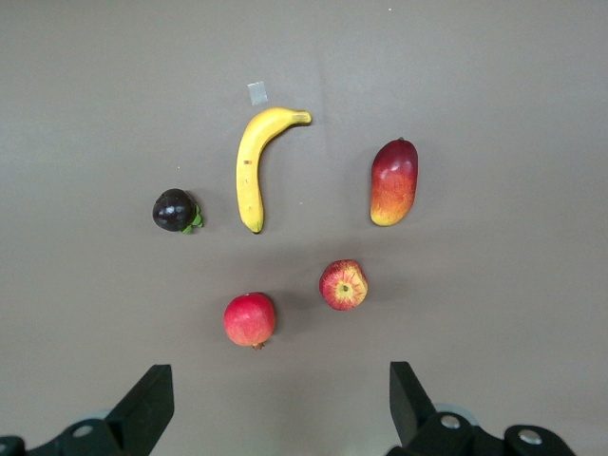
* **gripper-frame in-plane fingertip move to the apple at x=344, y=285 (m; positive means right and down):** (0.062, 0.044)
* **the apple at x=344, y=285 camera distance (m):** 0.520
